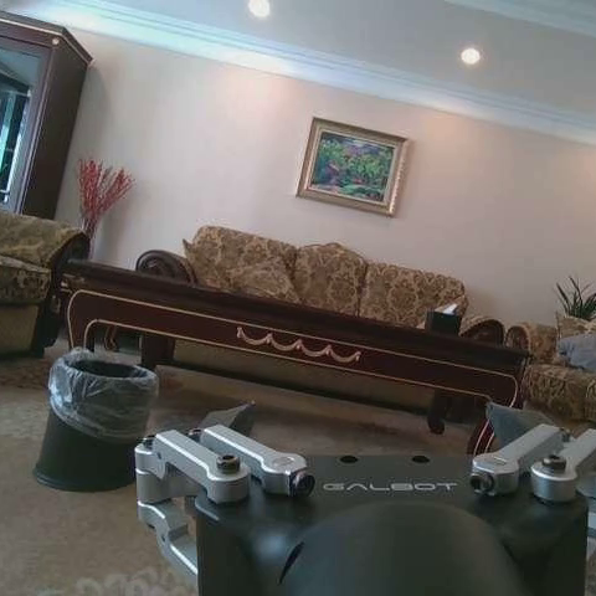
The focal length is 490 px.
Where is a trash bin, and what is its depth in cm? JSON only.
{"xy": [99, 397], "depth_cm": 107.9}
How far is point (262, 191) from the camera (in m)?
3.857
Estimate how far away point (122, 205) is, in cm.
379.1
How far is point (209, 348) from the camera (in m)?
2.766
